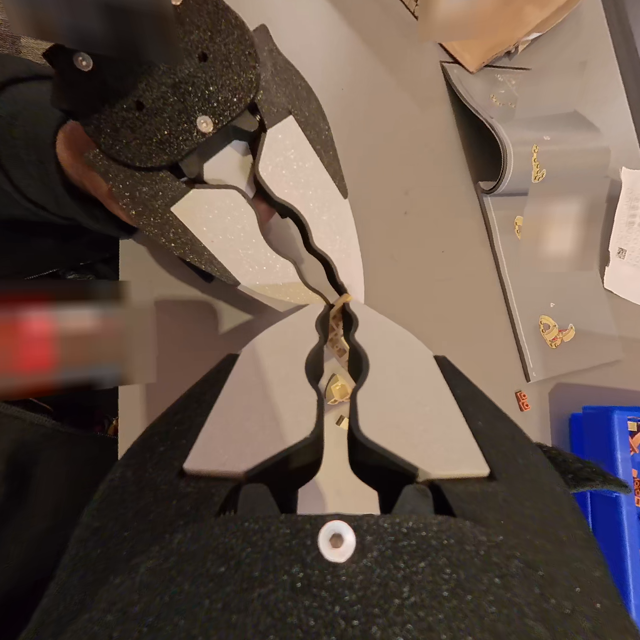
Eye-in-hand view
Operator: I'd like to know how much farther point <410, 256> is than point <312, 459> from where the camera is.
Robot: 0.20 meters
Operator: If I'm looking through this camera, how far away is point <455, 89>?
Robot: 0.31 meters
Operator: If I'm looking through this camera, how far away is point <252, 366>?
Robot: 0.09 meters
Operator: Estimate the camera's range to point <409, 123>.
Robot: 0.30 meters
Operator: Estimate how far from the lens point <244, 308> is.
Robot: 0.23 meters
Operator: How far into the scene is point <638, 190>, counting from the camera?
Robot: 0.32 meters
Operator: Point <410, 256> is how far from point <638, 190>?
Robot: 0.28 meters
